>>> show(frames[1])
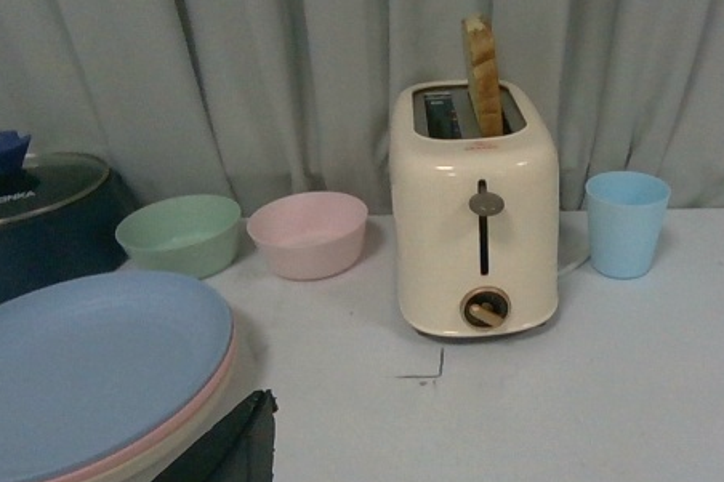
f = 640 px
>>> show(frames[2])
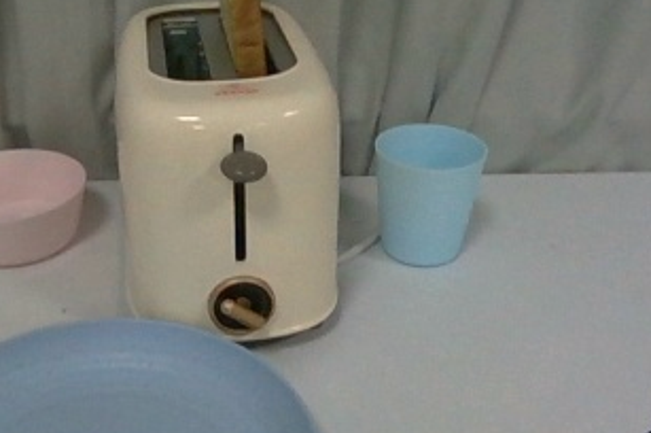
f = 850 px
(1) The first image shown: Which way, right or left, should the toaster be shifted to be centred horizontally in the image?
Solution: left
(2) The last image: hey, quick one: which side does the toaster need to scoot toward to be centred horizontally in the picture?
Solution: right
